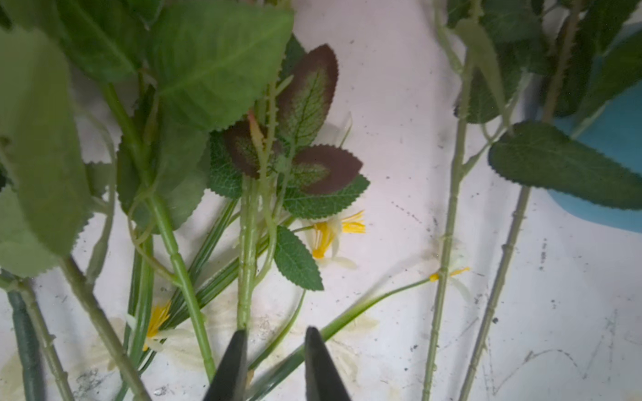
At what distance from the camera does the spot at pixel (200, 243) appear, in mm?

Roughly 145 millimeters.

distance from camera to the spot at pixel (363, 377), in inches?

Roughly 7.7 inches.

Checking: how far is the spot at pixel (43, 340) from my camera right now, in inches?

Roughly 5.0 inches.

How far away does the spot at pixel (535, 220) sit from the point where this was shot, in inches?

Roughly 8.2 inches.

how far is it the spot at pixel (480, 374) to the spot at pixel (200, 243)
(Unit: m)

Roughly 0.195 meters.

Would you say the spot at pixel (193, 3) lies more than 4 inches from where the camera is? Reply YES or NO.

NO.

